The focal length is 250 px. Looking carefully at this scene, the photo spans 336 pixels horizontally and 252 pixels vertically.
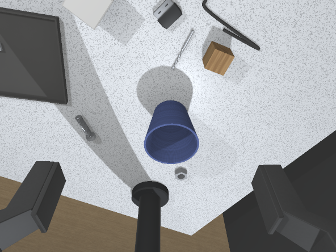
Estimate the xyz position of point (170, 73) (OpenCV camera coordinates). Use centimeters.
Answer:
(0.4, -8.5, 40.2)

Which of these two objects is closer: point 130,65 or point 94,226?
point 130,65

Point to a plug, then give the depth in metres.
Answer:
(167,13), 0.335 metres

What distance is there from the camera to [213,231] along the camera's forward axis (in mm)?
2564

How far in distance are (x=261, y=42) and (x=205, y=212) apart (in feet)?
1.52

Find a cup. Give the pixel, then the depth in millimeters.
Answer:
(171, 136), 451 millimeters

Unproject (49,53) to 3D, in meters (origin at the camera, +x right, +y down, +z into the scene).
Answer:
(-0.181, -0.111, 0.375)

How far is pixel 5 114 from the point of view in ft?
1.47

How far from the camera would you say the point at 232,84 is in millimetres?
415

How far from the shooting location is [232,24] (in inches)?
13.97

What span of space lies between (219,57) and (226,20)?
53 millimetres

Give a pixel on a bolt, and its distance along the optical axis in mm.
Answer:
(86, 128), 456 mm

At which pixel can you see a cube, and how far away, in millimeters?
[89,6], 296 millimeters

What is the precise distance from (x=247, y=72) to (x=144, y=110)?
18.8 centimetres

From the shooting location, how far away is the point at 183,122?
0.37 meters

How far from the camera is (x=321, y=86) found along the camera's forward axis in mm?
419

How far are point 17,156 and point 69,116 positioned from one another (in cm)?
17.3

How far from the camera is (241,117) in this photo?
459 millimetres

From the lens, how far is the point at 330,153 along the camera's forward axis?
644 millimetres

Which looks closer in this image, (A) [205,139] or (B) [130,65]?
(B) [130,65]
